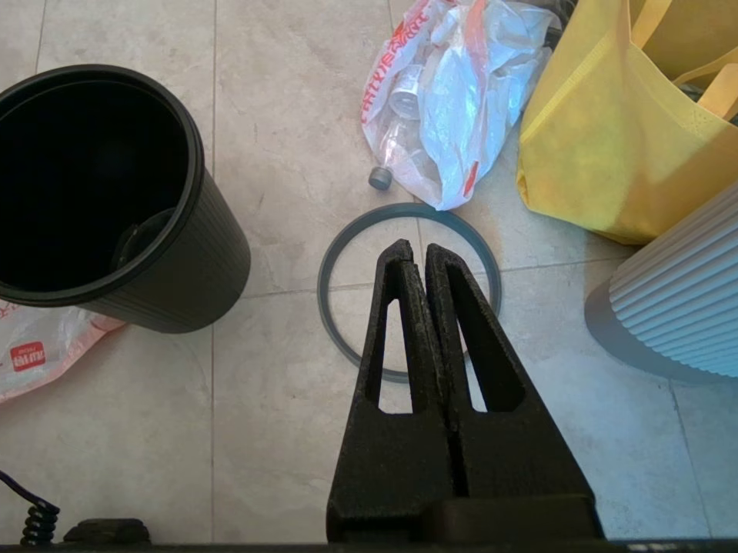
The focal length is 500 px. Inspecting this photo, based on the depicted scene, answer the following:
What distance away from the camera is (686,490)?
0.609 metres

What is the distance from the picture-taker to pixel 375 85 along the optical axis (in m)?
0.705

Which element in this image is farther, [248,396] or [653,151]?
[248,396]

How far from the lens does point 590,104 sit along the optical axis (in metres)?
0.556

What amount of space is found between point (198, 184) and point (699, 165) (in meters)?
0.467

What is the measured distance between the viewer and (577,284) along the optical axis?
26.66 inches

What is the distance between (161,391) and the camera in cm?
66.4

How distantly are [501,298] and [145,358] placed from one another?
19.61 inches

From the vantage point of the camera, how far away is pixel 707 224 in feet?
1.311

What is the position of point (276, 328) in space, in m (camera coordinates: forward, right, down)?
(0.683, -0.127, 0.072)

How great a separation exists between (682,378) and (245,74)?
2.611ft

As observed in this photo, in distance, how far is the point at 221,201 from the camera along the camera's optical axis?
0.539 meters

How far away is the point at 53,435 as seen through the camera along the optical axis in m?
0.653

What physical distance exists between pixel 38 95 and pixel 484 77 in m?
0.478

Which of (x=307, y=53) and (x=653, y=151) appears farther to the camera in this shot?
(x=307, y=53)

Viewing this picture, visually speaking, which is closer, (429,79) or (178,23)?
(429,79)

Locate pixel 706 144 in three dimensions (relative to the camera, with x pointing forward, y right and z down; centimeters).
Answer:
(41.4, 29.8, -11.6)

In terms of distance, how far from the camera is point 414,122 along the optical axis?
0.705m

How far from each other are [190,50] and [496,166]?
1.763ft

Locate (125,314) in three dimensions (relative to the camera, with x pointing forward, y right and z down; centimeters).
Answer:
(51.6, -25.5, 4.1)

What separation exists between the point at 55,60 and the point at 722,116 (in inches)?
37.22
